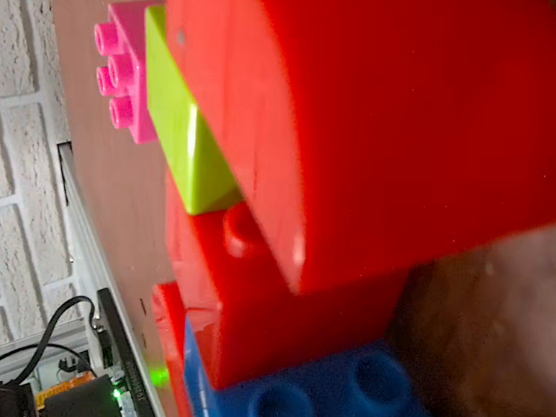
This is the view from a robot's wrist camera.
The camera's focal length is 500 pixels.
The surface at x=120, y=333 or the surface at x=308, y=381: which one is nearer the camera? the surface at x=308, y=381
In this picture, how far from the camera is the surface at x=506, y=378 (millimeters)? 75 mm
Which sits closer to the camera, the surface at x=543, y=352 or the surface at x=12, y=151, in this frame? the surface at x=543, y=352
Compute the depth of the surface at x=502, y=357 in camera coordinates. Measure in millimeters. 74 mm
